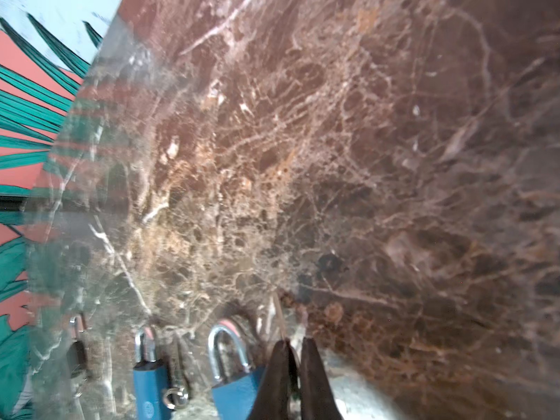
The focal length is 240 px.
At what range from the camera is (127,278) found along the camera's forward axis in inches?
8.84

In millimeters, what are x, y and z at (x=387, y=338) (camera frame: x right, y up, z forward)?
(40, -44, 83)

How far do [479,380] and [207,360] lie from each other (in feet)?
0.461

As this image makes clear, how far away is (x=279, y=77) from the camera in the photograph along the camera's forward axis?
11.8cm

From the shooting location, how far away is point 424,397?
0.247 ft

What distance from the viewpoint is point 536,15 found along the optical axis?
6.2cm

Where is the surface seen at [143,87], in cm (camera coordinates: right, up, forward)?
(-11.5, 9.7, 21.0)

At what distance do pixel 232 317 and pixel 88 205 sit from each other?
0.872ft

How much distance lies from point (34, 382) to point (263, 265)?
0.692m

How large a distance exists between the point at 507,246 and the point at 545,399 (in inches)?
1.52

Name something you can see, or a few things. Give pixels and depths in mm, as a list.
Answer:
- small key [176, 385]: 168 mm

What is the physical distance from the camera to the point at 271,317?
117mm

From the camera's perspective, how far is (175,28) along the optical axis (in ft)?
0.591

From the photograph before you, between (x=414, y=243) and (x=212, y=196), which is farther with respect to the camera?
(x=212, y=196)

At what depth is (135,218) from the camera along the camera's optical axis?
21.6 cm

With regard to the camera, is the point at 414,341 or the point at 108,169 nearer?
the point at 414,341

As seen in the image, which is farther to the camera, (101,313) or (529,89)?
(101,313)

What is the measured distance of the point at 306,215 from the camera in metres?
0.106
